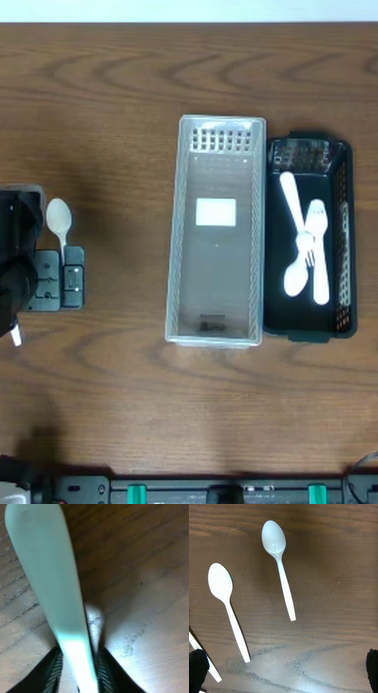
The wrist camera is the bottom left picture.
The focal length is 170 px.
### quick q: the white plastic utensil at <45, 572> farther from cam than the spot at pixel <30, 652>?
Nope

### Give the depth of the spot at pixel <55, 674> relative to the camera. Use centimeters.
In this image, the depth of the spot at pixel <55, 674> is roughly 8.8 centimeters.

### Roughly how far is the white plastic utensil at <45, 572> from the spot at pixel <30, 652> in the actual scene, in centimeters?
From the white plastic utensil at <45, 572> to the spot at pixel <30, 652> it is 5.4 centimeters.

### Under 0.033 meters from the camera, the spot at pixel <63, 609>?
Nope

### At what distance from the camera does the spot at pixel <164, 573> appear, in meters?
The spot at pixel <164, 573> appears at a camera distance of 0.078 meters.

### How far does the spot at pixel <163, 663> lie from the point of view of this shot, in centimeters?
Relative to the camera, the spot at pixel <163, 663> sits at a depth of 10.4 centimeters.

